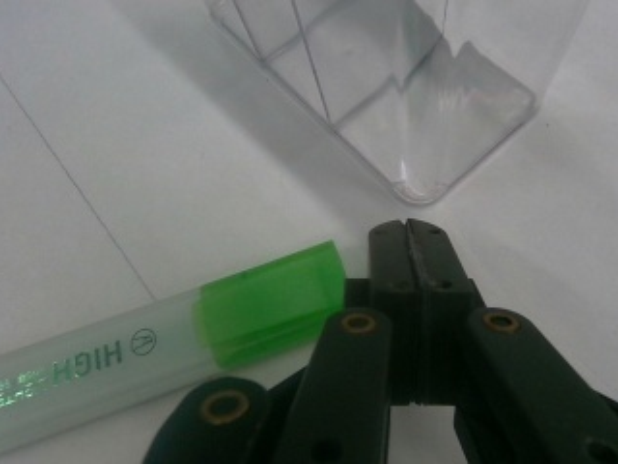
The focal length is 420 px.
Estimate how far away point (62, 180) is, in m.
0.149
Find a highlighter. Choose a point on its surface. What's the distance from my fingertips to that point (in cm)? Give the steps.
Where the fingertips would meet: at (399, 256), depth ~ 11.2 cm
Highlighter: at (76, 377), depth ~ 10.9 cm
Ahead = object depth - fingertip depth = 10.9 - 11.2 = -0.3 cm
Right of the fingertips ~ -8.4 cm
Down from the fingertips ~ 3.2 cm
Distance = sqrt(ahead**2 + right**2 + down**2) = sqrt((-0.3)**2 + (-8.4)**2 + 3.2**2) = 9.0 cm
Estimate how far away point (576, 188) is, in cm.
13.1
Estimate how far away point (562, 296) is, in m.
0.120
